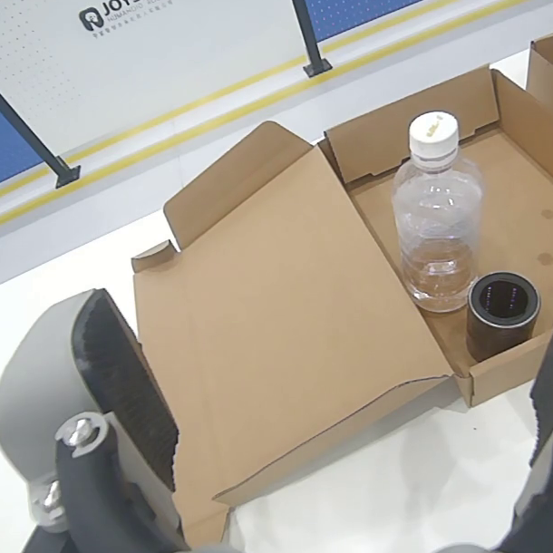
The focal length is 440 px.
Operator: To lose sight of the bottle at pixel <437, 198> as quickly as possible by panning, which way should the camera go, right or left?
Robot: left
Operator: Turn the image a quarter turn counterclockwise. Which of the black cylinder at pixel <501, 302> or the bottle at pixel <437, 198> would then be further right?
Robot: the black cylinder
